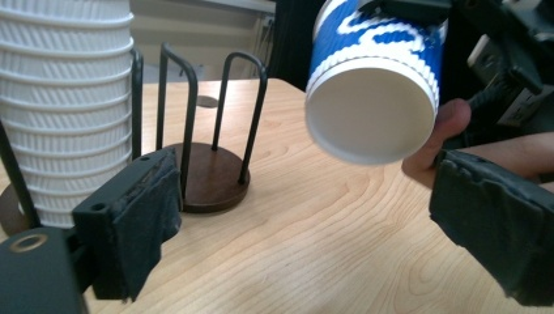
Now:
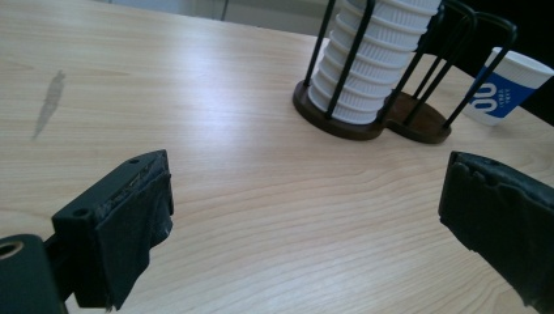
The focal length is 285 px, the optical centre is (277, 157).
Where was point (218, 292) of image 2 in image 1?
out of view
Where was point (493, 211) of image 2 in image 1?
on the gripper
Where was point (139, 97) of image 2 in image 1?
out of view
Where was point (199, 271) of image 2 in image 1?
out of view
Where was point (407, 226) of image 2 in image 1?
out of view
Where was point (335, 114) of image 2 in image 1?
[48, 222]
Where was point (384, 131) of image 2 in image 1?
hidden
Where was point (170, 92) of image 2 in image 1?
out of view
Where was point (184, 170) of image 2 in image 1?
out of view
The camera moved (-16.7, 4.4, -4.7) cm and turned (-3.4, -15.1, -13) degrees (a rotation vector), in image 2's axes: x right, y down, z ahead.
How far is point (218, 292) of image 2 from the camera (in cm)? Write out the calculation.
In image 1: out of view, so can't triangulate
Depth: about 14.2 cm
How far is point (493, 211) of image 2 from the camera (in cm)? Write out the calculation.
In image 1: it moves with the camera, so can't triangulate
Depth: about 7.2 cm
